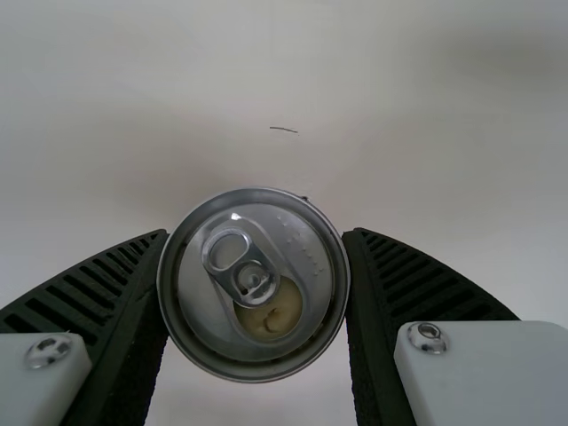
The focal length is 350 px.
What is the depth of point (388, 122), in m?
0.298
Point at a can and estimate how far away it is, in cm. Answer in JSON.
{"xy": [253, 270], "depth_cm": 10.2}
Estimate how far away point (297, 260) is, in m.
0.107
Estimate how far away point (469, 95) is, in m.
0.311
